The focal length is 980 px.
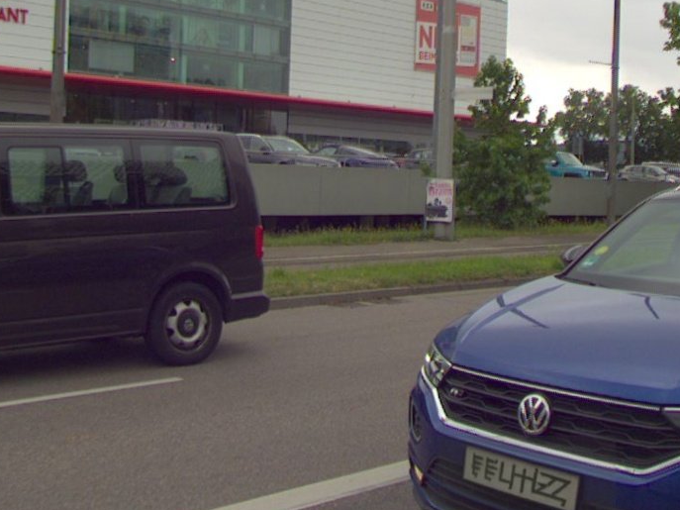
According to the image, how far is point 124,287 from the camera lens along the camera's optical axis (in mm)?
7679

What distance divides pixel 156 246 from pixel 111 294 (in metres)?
0.55

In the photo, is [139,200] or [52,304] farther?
[139,200]

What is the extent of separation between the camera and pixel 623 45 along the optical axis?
84.9 feet

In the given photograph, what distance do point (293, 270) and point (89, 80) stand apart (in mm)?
63565

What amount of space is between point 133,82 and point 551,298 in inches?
2933

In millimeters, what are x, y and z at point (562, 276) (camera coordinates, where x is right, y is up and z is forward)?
(1039, -92, 4695)

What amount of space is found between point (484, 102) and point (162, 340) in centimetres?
1775

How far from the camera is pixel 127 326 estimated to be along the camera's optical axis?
7.84m

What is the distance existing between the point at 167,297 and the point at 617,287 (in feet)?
14.7

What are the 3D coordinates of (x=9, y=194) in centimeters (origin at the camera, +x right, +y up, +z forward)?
(-244, 43, 713)

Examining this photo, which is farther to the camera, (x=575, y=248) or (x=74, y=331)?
(x=74, y=331)

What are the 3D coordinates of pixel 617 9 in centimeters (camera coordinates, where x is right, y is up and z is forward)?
(720, 615, 2560)

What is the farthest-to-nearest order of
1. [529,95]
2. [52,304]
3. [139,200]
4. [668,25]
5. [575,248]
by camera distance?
[668,25] > [529,95] > [139,200] > [52,304] > [575,248]

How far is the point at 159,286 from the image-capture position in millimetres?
8161

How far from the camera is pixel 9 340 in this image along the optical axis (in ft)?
23.5

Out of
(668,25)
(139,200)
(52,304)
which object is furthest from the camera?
(668,25)

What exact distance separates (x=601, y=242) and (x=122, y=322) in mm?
4161

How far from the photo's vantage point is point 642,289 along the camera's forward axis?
13.8 ft

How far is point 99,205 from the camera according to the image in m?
7.63

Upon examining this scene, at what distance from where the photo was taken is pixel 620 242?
4.89 meters

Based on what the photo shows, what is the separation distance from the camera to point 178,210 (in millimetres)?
8070
